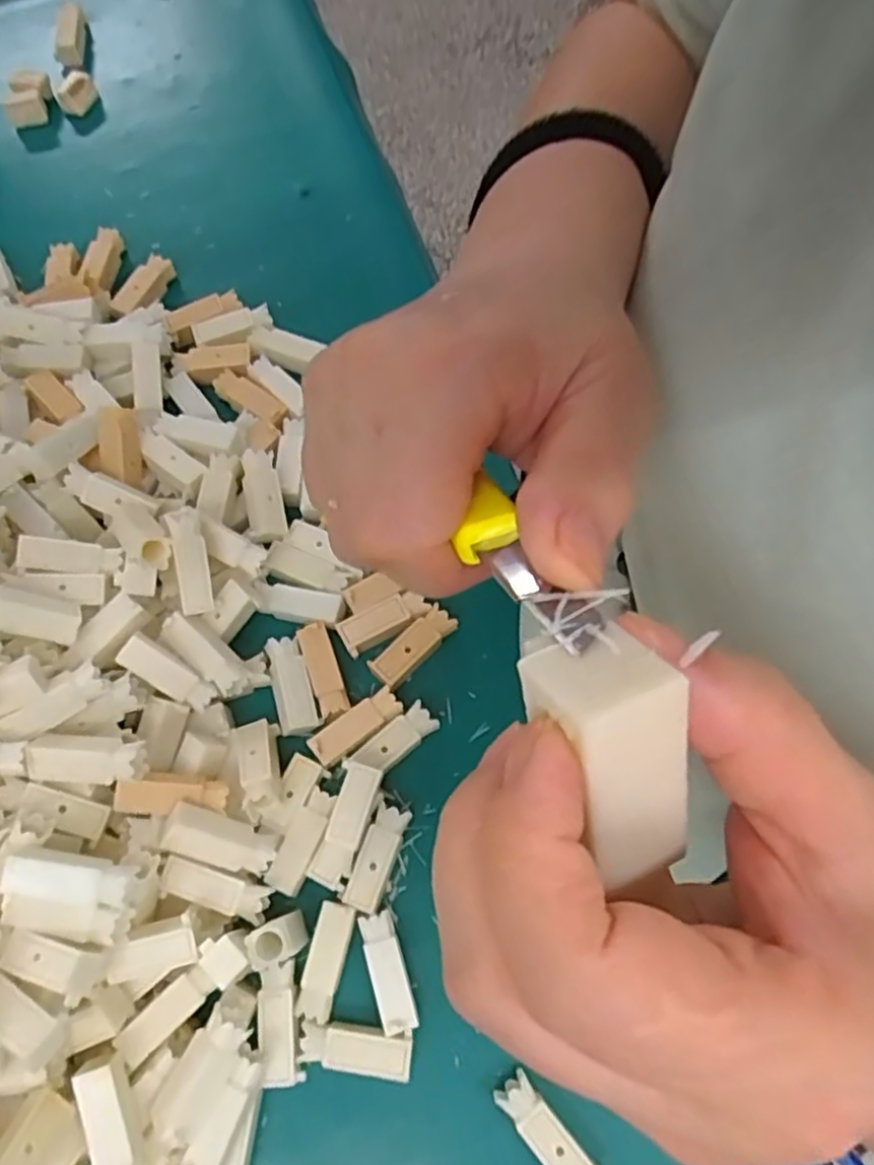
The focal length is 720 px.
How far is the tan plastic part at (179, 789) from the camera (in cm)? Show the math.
Edges: (114, 794), (229, 794)
Physical size ≈ 6.7 cm
Size in pixels = 229 - 114 = 115 px
Depth = focal length * physical size / size in pixels = 720 * 6.7 / 115 = 41.9 cm
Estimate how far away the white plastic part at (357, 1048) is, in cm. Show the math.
Edges: (300, 1039), (411, 1059)
Physical size ≈ 6.2 cm
Size in pixels = sqrt((411 - 300)^2 + (1059 - 1039)^2) = 113 px
Depth = focal length * physical size / size in pixels = 720 * 6.2 / 113 = 39.5 cm
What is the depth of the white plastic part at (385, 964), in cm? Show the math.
Edges: (372, 915), (404, 1035)
Physical size ≈ 7.1 cm
Size in pixels = sqrt((404 - 372)^2 + (1035 - 915)^2) = 124 px
Depth = focal length * physical size / size in pixels = 720 * 7.1 / 124 = 41.2 cm
